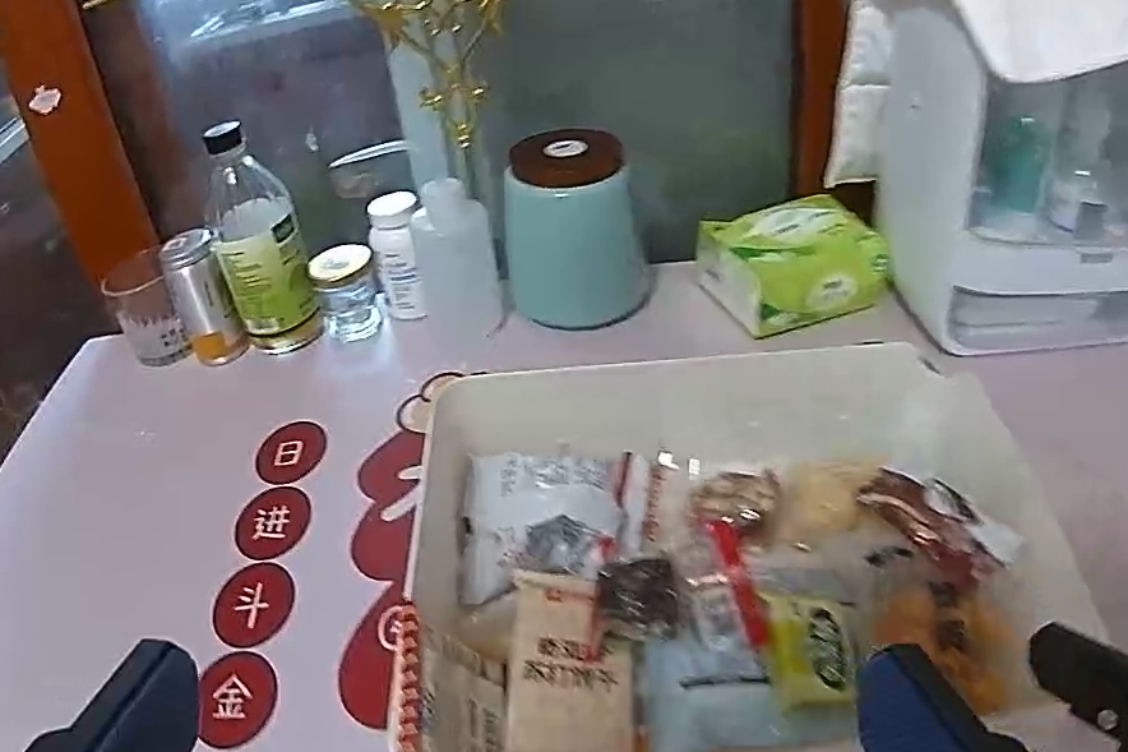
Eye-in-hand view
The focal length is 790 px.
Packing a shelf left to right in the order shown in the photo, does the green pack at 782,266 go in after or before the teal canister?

After

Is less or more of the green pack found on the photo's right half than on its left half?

More

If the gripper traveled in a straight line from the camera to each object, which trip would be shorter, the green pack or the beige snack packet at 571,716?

The beige snack packet

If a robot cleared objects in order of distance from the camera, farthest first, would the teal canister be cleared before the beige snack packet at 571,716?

Yes

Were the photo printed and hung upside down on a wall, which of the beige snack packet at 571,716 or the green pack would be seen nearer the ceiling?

The beige snack packet

